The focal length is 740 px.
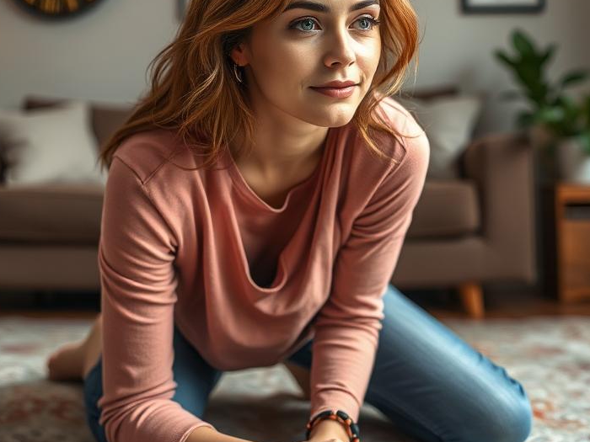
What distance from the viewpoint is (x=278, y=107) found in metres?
1.03

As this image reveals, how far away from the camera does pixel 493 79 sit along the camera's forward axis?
140 inches

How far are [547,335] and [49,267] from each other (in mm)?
1650

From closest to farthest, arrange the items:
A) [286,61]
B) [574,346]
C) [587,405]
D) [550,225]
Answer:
1. [286,61]
2. [587,405]
3. [574,346]
4. [550,225]

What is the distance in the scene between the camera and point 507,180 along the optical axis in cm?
265

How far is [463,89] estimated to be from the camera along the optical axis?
3.57m

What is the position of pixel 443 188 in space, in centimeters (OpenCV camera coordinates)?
(52, -12, 258)

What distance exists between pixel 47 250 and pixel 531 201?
1.72 m

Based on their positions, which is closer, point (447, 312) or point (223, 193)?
point (223, 193)

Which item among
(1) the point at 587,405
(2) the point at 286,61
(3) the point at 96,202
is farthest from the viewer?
(3) the point at 96,202

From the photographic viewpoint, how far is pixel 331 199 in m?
1.12

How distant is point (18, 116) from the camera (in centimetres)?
303

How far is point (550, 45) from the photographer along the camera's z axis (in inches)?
135

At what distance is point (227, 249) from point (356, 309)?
0.78ft

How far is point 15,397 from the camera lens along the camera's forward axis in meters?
1.55

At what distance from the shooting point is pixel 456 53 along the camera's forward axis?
11.7 feet

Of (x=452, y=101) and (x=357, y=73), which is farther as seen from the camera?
(x=452, y=101)

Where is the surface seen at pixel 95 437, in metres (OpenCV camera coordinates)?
(-0.33, 0.36, 1.24)

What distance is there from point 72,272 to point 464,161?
1.49m

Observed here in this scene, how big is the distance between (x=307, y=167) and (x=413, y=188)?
0.17 m

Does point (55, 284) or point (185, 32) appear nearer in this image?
point (185, 32)

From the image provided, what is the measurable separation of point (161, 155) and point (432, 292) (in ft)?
7.76

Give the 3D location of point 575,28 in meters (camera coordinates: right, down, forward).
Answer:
(1.36, -0.94, 3.56)
